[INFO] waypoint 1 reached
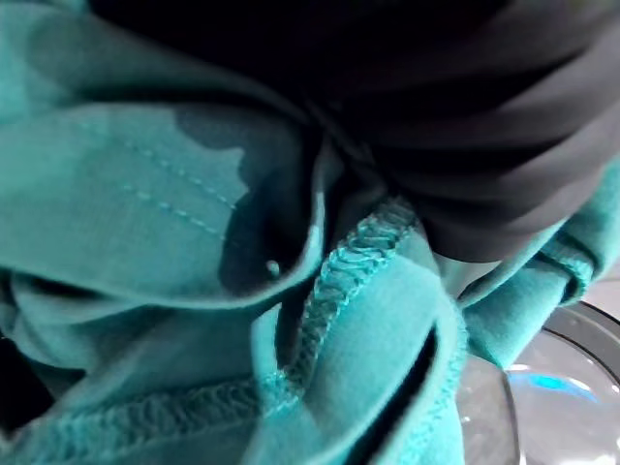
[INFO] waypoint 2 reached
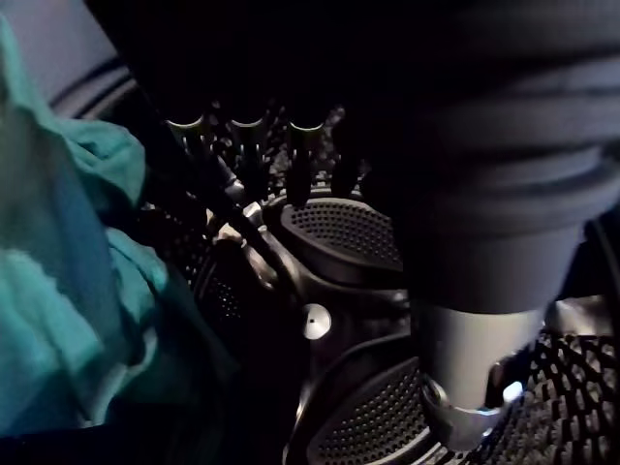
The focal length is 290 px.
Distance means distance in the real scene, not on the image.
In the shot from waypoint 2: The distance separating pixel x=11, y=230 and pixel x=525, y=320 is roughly 15.0 cm.
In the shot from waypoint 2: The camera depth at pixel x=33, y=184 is 9.3 cm.
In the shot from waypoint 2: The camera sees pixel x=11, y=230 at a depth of 9.4 cm.
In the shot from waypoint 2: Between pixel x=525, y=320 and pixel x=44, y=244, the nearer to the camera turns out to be pixel x=525, y=320.
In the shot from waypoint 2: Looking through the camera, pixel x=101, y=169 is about 16.6 cm away.
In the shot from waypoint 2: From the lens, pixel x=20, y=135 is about 8.3 cm away.
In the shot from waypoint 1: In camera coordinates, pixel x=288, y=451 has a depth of 6.0 cm.
